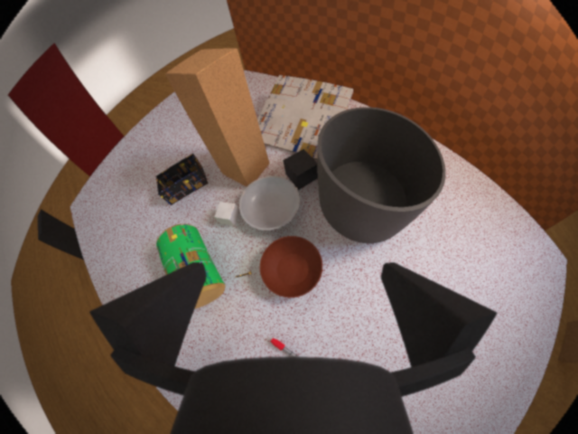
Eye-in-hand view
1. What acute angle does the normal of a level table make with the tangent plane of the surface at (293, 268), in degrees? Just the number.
90
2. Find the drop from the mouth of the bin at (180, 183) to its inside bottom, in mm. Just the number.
42
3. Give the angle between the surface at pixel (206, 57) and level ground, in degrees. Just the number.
0
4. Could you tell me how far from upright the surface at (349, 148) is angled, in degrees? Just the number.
3
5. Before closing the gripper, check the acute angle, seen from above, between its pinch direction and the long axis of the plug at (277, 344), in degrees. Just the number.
36
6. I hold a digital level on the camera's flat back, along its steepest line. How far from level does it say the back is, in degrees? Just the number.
25
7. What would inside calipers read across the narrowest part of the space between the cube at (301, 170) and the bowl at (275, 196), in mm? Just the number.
7
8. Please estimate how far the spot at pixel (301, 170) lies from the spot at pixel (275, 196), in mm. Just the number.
64
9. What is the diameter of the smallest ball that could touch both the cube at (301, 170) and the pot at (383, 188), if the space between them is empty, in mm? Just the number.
7
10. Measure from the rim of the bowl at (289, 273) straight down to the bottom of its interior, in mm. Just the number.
24
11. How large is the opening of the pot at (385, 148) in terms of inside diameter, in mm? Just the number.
158
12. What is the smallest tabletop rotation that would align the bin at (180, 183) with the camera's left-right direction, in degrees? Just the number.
28
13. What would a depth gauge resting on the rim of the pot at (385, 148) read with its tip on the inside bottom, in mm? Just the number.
119
